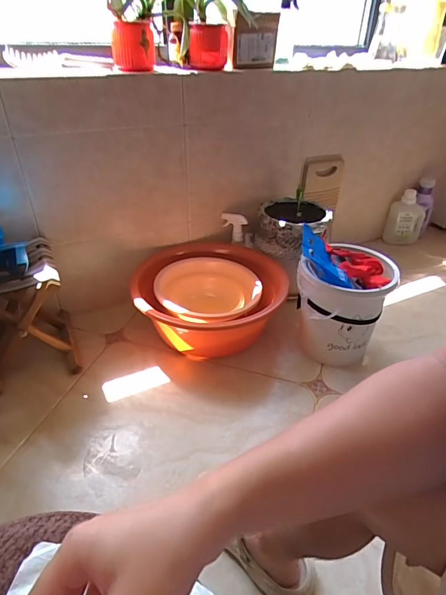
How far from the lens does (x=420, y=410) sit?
272 mm

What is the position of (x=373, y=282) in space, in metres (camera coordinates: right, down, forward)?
(0.375, -0.038, 0.949)

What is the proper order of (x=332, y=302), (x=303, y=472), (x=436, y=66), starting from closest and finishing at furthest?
(x=303, y=472) → (x=332, y=302) → (x=436, y=66)

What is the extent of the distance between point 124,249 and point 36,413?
52.9cm

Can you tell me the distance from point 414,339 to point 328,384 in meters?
0.36

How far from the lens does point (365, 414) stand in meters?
0.28

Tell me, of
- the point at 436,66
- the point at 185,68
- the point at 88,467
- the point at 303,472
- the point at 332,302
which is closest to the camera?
the point at 303,472

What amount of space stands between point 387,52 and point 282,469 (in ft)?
5.11

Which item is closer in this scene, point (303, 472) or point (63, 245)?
point (303, 472)

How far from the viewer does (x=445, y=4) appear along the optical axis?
4.275 feet

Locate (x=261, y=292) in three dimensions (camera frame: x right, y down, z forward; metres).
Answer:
(0.115, -0.013, 1.120)

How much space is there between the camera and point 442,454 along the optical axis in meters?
0.28

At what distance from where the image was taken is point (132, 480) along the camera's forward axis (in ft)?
2.63

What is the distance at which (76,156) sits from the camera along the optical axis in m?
1.01

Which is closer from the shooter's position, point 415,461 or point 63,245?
point 415,461

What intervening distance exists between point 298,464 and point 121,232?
1019 mm

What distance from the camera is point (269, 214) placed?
1.21m

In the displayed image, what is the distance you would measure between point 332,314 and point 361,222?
2.619 ft

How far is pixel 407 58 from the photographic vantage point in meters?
1.36

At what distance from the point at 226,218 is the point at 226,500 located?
3.718 ft

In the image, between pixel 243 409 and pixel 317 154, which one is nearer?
pixel 243 409

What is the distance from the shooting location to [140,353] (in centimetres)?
109.8

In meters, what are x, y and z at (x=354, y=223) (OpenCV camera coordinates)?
(0.553, -0.312, 1.597)
